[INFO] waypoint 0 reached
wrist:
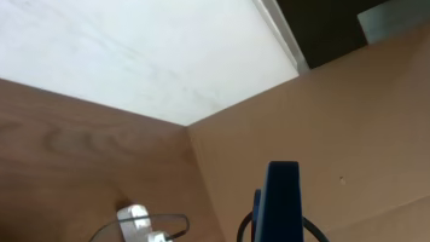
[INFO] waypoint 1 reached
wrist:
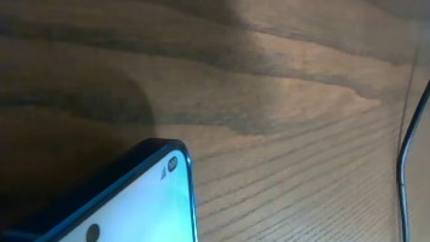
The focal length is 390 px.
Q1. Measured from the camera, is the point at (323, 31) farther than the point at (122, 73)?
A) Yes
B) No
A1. A) Yes

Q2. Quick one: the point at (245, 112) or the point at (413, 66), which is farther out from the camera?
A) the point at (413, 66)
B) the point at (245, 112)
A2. A) the point at (413, 66)

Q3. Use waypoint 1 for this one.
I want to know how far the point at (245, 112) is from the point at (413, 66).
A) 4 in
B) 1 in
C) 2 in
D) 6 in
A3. D) 6 in

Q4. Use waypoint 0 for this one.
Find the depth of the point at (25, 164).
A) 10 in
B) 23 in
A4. B) 23 in

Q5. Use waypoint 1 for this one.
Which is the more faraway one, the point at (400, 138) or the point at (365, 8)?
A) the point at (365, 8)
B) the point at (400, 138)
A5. B) the point at (400, 138)

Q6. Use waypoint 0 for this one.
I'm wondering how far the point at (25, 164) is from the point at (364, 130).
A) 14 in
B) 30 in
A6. B) 30 in

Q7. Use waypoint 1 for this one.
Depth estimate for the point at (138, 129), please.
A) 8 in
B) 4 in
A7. B) 4 in

